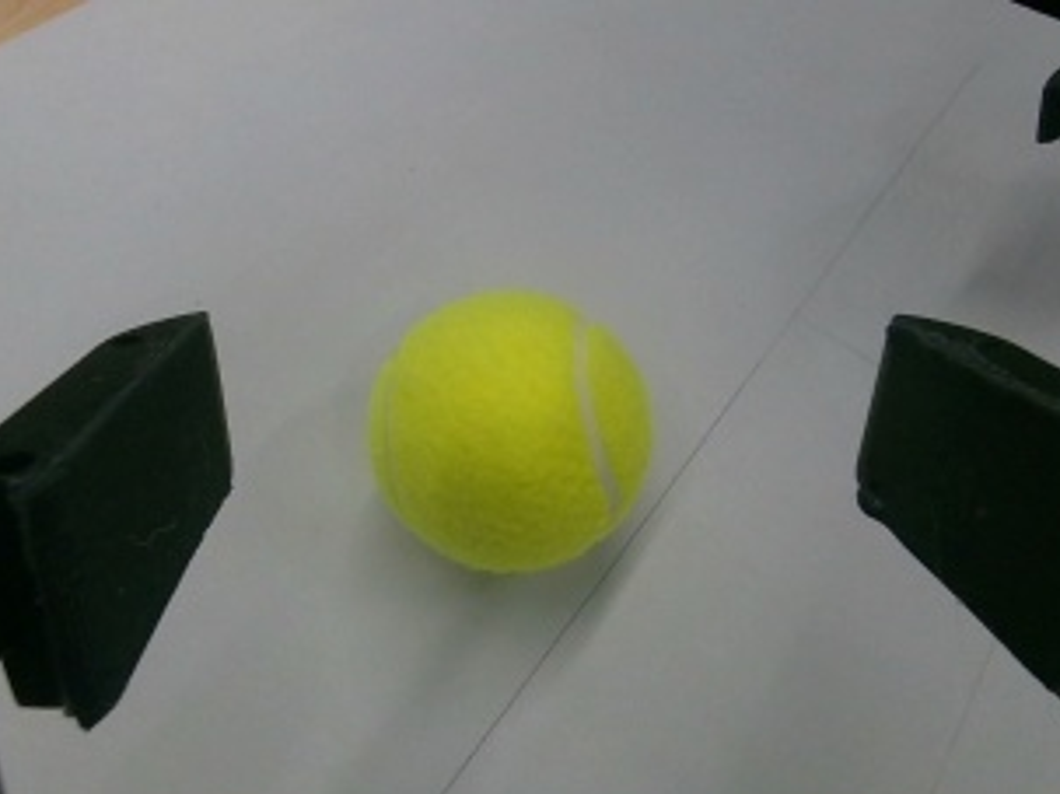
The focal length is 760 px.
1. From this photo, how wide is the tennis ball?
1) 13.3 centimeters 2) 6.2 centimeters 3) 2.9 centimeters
2
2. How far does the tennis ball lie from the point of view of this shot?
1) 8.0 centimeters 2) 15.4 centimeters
2
